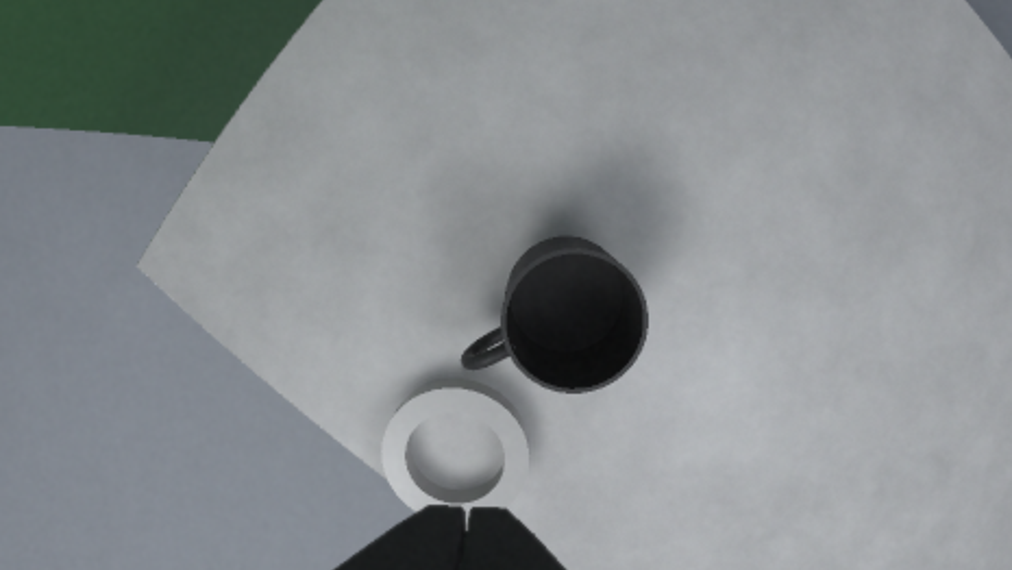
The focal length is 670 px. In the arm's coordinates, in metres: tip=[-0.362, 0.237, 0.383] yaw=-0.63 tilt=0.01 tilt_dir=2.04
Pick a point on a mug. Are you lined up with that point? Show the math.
Mug: at (566, 318)
Going straight down, the gripper lands at: (509, 288)
Error right in the picture ≈ 0.041 m
Error up in the picture ≈ -0.036 m
Picture right, in the arm's axes = (cos(yaw), sin(yaw)) = (cos(-0.63), sin(-0.63)) = (0.808, -0.589)
Picture up, in the arm's axes = (-sin(yaw), cos(yaw)) = (0.589, 0.808)
Move = error right * picture right + error up * picture up = 0.041 * (0.808, -0.589) + (-0.036) * (0.589, 0.808) = (0.012, -0.053) m
Target = tip + move = (-0.362, 0.237) + (0.012, -0.053) = (-0.350, 0.184) m
Distance to move = sqrt(0.012^2 + (-0.053)^2) = 0.054 m
Lined up (within 0.02 m)? 0.054 >= 0.02, so no
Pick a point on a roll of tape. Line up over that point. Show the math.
Roll of tape: at (464, 401)
Going straight down, the gripper lands at: (509, 288)
Error right in the picture ≈ -0.031 m
Error up in the picture ≈ -0.096 m
Picture right, in the arm's axes = (cos(yaw), sin(yaw)) = (cos(-0.63), sin(-0.63)) = (0.808, -0.589)
Picture up, in the arm's axes = (-sin(yaw), cos(yaw)) = (0.589, 0.808)
Move = error right * picture right + error up * picture up = -0.031 * (0.808, -0.589) + (-0.096) * (0.589, 0.808) = (-0.082, -0.059) m
Target = tip + move = (-0.362, 0.237) + (-0.082, -0.059) = (-0.444, 0.178) m
Distance to move = sqrt((-0.082)^2 + (-0.059)^2) = 0.101 m
Already lined up (within 0.02 m)? 0.101 >= 0.02, so no
